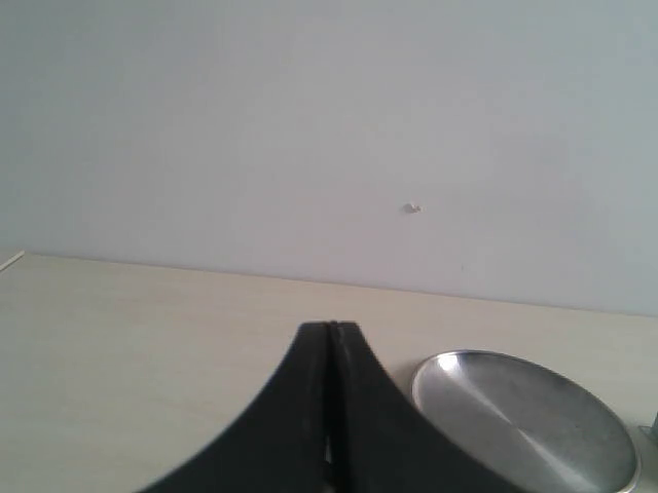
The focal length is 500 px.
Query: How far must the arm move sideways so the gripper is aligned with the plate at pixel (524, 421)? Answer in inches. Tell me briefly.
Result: 7.2 inches right, approximately.
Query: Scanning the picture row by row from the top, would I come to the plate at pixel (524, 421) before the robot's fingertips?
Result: No.
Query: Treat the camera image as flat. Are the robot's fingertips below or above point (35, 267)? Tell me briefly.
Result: The robot's fingertips appear below point (35, 267) in the camera image.
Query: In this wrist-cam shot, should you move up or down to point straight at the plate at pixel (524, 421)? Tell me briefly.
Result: Down.
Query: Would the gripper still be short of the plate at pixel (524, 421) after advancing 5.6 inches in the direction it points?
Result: Yes.
